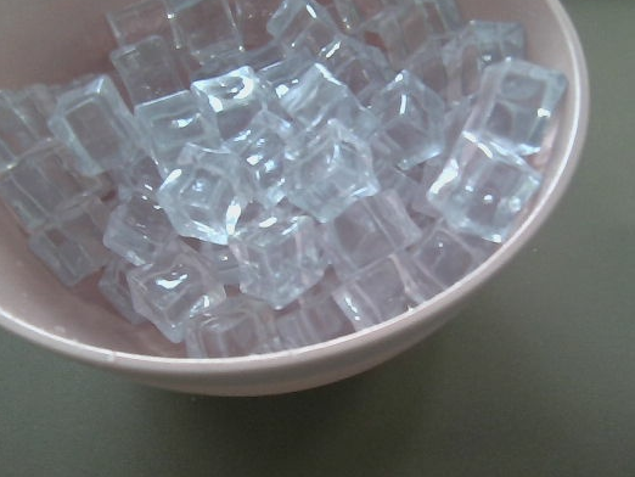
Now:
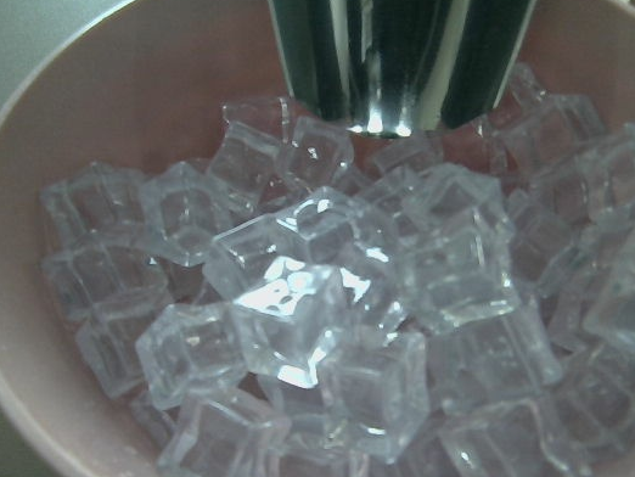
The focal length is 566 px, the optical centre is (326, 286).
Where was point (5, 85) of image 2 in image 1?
out of view
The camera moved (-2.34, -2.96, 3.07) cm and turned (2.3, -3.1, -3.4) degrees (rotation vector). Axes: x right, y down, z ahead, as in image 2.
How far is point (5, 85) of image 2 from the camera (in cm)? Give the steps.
Same point in image 1: out of view, so can't triangulate
Estimated depth ≈ 31.6 cm
